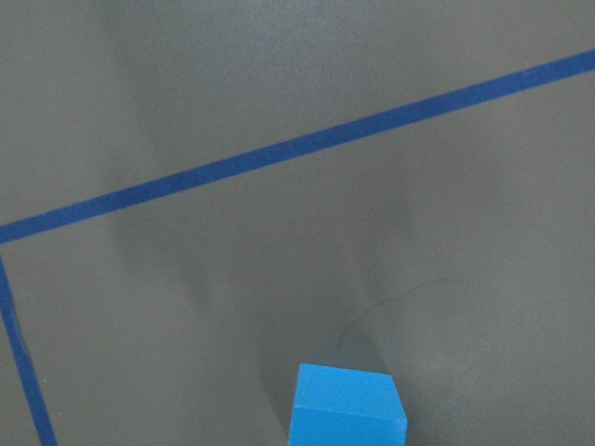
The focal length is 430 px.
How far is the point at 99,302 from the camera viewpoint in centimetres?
24.2

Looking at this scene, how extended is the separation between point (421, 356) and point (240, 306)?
10.3 cm

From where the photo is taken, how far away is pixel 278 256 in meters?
0.234

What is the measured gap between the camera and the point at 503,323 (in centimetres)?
22.9

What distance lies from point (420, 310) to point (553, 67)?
14.4 cm

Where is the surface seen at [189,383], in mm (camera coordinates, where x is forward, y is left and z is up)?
(242, 61, -91)

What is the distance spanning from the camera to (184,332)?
0.240 meters

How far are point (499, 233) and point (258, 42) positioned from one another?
163 mm

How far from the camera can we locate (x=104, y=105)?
235 mm

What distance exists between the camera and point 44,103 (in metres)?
0.237

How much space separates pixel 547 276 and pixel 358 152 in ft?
0.391

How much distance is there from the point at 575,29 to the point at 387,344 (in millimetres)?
190

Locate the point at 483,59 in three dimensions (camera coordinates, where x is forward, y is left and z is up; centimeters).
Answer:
(22.1, -9.6, 8.4)

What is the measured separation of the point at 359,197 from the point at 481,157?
6.6cm

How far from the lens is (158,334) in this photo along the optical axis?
241 millimetres

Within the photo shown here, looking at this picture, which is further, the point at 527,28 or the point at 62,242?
the point at 62,242

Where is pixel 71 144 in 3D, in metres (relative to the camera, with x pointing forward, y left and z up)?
(0.237, 0.126, 0.043)

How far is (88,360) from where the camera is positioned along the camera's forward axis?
24.4cm

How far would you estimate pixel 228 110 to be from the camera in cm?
23.1
